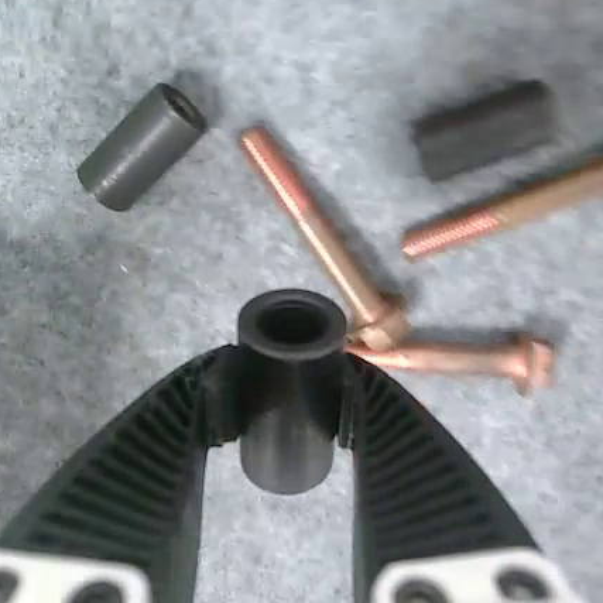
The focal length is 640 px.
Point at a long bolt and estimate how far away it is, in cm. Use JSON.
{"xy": [312, 225], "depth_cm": 18.3}
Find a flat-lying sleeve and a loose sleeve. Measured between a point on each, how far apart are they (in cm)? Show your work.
Flat-lying sleeve: pixel (482, 130), depth ≈ 16.4 cm
Loose sleeve: pixel (141, 146), depth ≈ 16.8 cm
Gap in the image plane ≈ 8.9 cm
Depth gap = 16.8 - 16.4 = 0.4 cm
Distance = √(gap in the image plane² + depth gap²) = √(8.9² + 0.4²) = 8.9 cm
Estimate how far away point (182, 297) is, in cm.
20.2
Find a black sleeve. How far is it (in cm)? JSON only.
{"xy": [288, 420], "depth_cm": 11.7}
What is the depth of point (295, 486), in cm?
13.0
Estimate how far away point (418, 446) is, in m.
0.101
